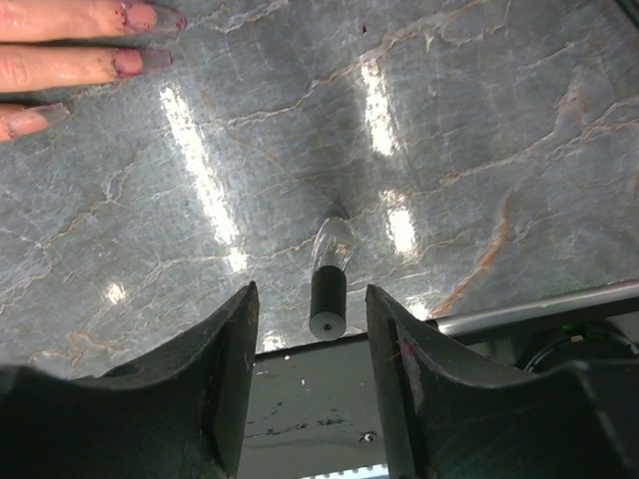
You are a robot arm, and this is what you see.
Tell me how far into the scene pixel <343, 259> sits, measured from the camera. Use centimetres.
19.2 cm.
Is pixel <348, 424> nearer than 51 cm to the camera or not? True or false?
True.
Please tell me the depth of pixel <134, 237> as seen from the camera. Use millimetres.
Approximately 209 mm.
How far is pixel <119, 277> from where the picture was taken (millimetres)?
Around 220 mm.
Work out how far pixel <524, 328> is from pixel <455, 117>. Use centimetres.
Around 13.3 cm, point to point.
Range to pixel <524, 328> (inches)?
9.0 in or so.
